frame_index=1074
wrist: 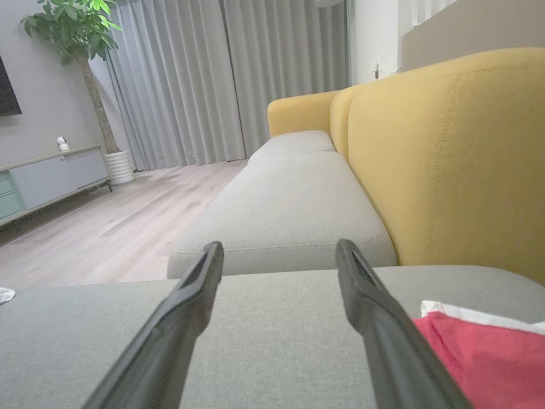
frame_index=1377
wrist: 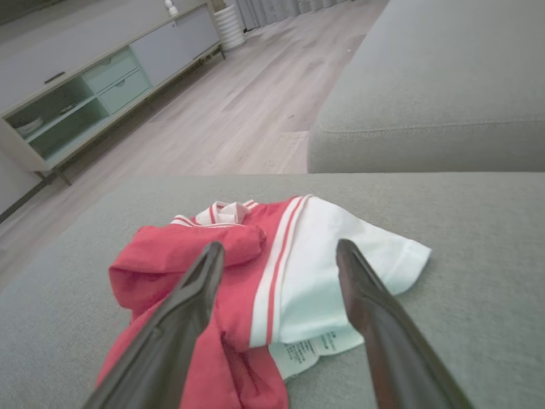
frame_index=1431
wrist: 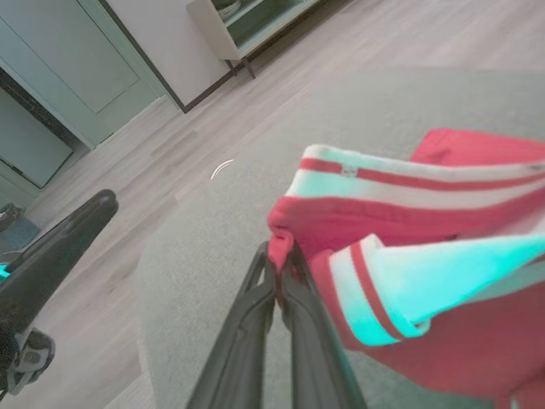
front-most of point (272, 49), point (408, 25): point (408, 25)
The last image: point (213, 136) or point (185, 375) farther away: point (213, 136)
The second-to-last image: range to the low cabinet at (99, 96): 194.3 centimeters
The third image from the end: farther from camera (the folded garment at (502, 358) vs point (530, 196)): point (530, 196)
